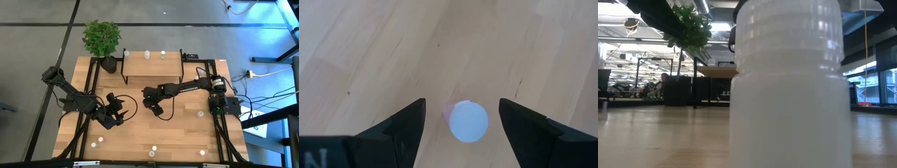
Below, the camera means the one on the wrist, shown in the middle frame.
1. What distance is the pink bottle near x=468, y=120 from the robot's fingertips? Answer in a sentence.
The Euclidean distance from the gripper fingertips to the pink bottle near x=468, y=120 is 1.2 centimetres.
